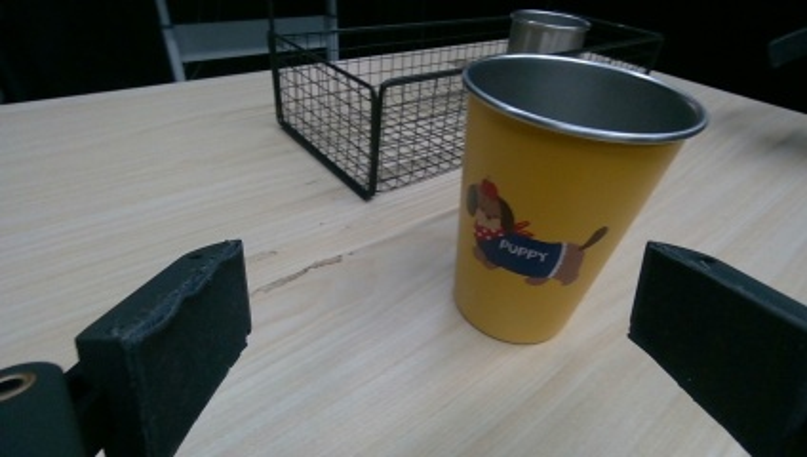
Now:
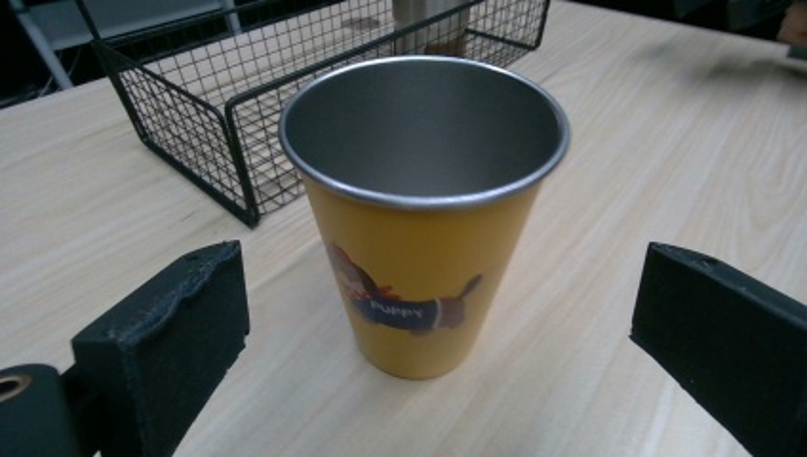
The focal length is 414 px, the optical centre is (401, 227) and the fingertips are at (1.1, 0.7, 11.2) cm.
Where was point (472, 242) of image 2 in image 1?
[608, 189]
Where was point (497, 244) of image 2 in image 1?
[627, 199]
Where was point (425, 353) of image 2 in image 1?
[525, 313]
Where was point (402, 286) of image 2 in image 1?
[538, 223]
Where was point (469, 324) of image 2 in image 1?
[576, 287]
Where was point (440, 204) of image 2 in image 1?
[591, 133]
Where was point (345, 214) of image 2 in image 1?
[506, 142]
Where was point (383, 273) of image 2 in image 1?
[525, 207]
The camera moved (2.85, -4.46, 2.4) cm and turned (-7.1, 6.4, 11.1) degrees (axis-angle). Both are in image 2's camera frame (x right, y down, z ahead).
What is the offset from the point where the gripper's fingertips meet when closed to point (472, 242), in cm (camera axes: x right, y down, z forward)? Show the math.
In image 1: (608, 189)
Lens distortion: small
With the camera's turn undone = (608, 189) rotated by (7.1, -6.4, -11.1) degrees = (542, 105)
Disparity in y = 105 - 242 = -137 px
Pixels from centre = 105 - 227 = -122 px
Depth = (focal length * move down - pixels from centre * move ahead) / disparity = (414 * (-4.46) - (-122) * 2.4) / (-137) = (-1846.44 - (-292.8)) / (-137) = -1553.64 / (-137) = 11.3 cm
Right of the camera = (x - centre x) * depth / focal length = (472 - 401) * 11.3 / 414 = 1.9 cm
Down from the camera = (y - centre y) * depth / focal length = (242 - 227) * 11.3 / 414 = 0.4 cm
From the fingertips = (right, down, depth) - fingertips = (1.9, 0.4, 11.3) - (1.1, 0.7, 11.2) = (0.8, -0.3, 0.1) cm
Is that point where the fingertips would close? yes
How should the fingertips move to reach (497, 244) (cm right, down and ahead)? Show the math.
In image 1: (627, 199)
Lens distortion: small
With the camera's turn undone = (627, 199) rotated by (7.1, -6.4, -11.1) degrees = (561, 112)
Disparity in y = 112 - 244 = -132 px
Pixels from centre = 112 - 227 = -115 px
Depth = (focal length * move down - pixels from centre * move ahead) / disparity = (414 * (-4.46) - (-115) * 2.4) / (-132) = (-1846.44 - (-276)) / (-132) = -1570.44 / (-132) = 11.9 cm
Right of the camera = (x - centre x) * depth / focal length = (497 - 401) * 11.9 / 414 = 2.8 cm
Down from the camera = (y - centre y) * depth / focal length = (244 - 227) * 11.9 / 414 = 0.5 cm
From the fingertips = (right, down, depth) - fingertips = (2.8, 0.5, 11.9) - (1.1, 0.7, 11.2) = (1.7, -0.2, 0.7) cm
Is that point where the fingertips would close? maybe
